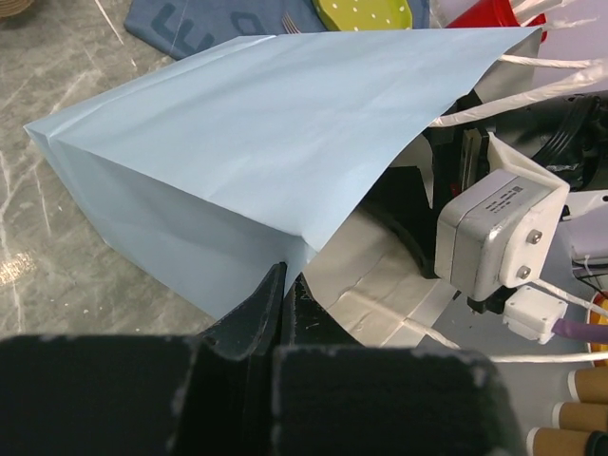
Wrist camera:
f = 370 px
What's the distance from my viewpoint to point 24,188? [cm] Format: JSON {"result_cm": 30.2}
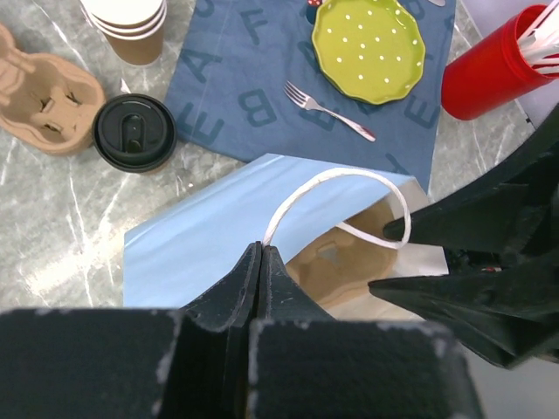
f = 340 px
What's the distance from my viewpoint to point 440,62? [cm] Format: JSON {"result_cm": 58.4}
